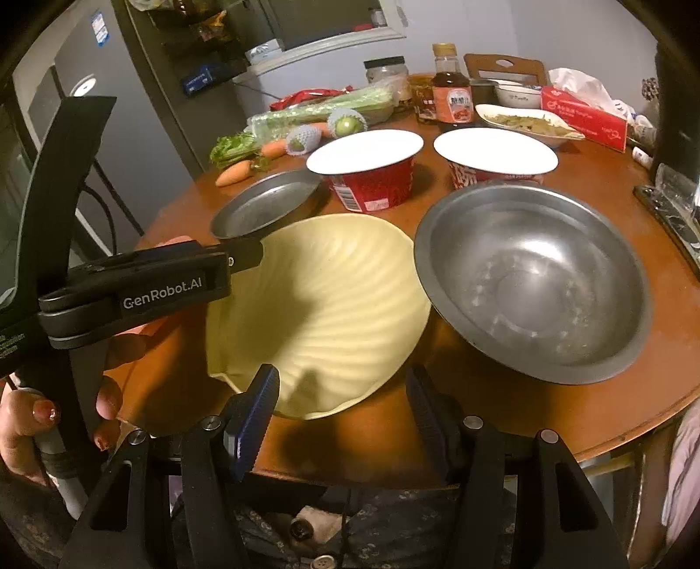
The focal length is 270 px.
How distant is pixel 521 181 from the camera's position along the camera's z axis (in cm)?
14.8

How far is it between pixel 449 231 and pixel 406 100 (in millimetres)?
482

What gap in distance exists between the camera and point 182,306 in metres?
0.096

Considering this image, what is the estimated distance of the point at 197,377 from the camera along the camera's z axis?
173 millimetres

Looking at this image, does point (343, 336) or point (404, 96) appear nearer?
point (343, 336)

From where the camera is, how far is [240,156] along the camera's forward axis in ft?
1.596

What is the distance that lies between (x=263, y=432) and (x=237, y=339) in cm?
8.7

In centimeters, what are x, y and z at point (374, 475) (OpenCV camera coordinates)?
(1.4, 8.4, 10.9)

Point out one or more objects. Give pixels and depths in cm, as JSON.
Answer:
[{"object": "steel bowl", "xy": [534, 281], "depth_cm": 14.8}]

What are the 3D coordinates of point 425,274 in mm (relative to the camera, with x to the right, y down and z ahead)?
(37, -12, 121)

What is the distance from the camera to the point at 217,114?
3.085 feet

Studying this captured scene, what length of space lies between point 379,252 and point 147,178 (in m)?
1.137

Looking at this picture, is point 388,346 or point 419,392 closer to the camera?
point 419,392

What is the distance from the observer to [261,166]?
1.302 feet

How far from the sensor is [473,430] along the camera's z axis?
6.9 cm

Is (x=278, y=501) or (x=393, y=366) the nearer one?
(x=393, y=366)

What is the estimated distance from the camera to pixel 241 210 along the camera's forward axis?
32.0 centimetres

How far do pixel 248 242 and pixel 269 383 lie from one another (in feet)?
0.311
